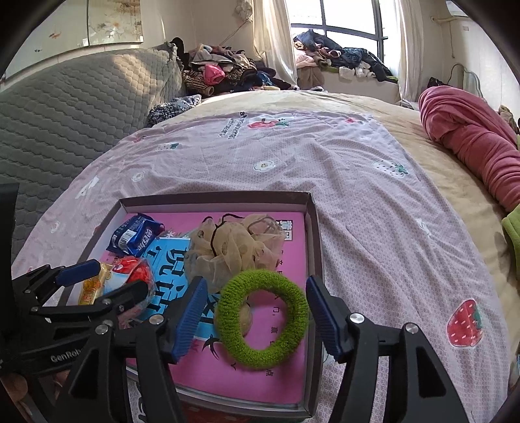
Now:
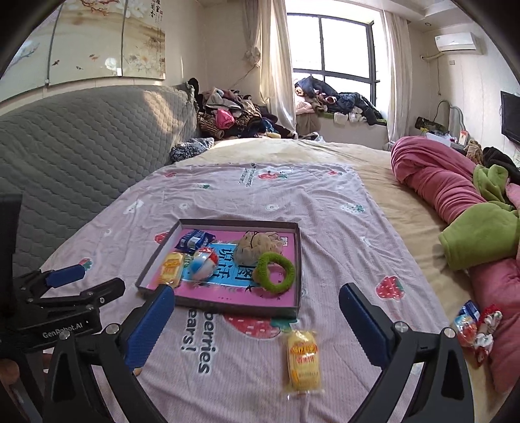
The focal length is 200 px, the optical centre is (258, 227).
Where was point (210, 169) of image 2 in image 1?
[186, 125]
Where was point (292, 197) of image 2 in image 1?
[298, 149]
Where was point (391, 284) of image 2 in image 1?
[468, 316]
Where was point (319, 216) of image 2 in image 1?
[345, 179]
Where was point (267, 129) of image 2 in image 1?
[264, 83]
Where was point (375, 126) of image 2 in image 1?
[385, 83]
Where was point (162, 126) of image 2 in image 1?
[137, 87]
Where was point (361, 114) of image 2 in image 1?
[369, 69]
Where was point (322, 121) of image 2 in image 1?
[326, 76]
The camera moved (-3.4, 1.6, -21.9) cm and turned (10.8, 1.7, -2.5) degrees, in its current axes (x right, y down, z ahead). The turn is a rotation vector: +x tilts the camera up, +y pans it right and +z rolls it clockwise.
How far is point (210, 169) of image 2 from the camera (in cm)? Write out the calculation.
Match in image 1: (186, 125)
Lens distortion: too large to triangulate
Estimated depth ≈ 85.4 cm
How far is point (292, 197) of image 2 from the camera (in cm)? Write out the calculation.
Match in image 1: (298, 149)
Lens distortion: too large to triangulate
Estimated depth ≈ 59.9 cm
